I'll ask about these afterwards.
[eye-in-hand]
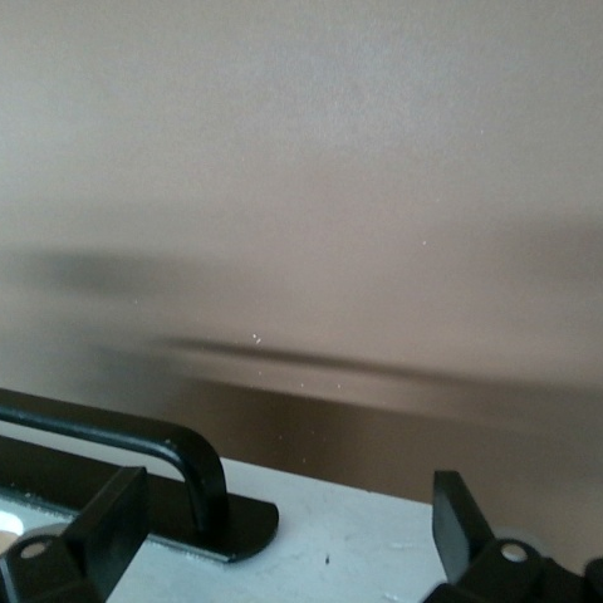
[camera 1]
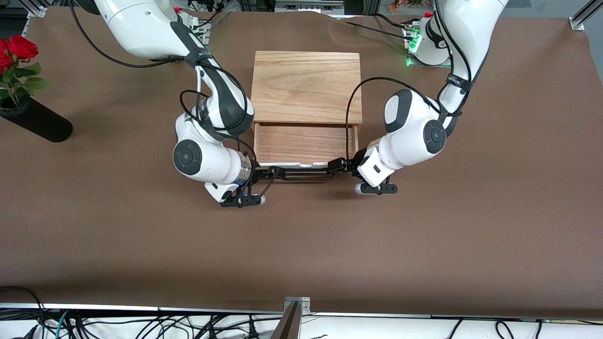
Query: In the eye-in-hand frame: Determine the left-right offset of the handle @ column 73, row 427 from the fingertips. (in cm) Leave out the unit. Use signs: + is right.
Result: -9.3
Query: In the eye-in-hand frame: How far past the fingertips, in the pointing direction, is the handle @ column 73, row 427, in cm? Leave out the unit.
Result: 3.7
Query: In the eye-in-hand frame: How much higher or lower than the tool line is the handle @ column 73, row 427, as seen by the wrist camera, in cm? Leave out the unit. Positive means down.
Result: -0.4
